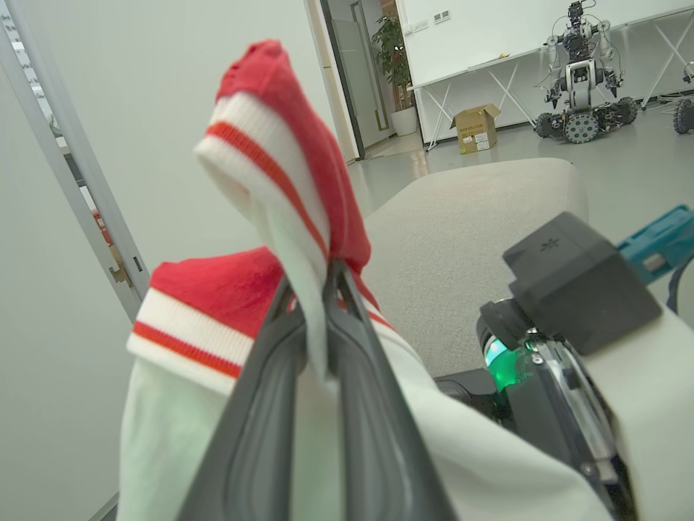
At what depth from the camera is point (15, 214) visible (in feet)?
1.781

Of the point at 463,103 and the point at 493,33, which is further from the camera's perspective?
the point at 463,103

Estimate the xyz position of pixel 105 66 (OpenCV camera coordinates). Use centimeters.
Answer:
(-50.2, -40.7, 66.6)

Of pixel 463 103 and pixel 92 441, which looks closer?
pixel 92 441

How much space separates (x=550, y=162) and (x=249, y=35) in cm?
97.6

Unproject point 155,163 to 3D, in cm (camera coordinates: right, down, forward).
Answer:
(-43.9, -22.2, 76.5)

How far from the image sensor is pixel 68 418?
2.007ft

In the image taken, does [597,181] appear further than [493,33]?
No

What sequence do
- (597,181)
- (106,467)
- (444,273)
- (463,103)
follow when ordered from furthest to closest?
(463,103), (597,181), (106,467), (444,273)

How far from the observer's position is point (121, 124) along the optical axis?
700 millimetres

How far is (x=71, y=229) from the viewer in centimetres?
62.1

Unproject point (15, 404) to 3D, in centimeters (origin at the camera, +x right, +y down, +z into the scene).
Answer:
(-56.9, 25.2, 54.0)

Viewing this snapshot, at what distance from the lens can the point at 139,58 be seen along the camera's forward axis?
2.395 feet

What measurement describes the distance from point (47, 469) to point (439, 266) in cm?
79.6

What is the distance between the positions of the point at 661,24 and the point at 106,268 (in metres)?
3.677

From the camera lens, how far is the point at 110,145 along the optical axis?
2.228 ft

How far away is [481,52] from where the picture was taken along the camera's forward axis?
122.80 inches

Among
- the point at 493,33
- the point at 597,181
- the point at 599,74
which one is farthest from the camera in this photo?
the point at 493,33

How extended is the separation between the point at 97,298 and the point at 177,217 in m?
0.255

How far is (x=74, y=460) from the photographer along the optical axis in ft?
2.027

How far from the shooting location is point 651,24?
8.441 feet

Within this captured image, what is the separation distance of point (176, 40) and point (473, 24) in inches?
120.23

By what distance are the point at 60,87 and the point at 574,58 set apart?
2.976 m
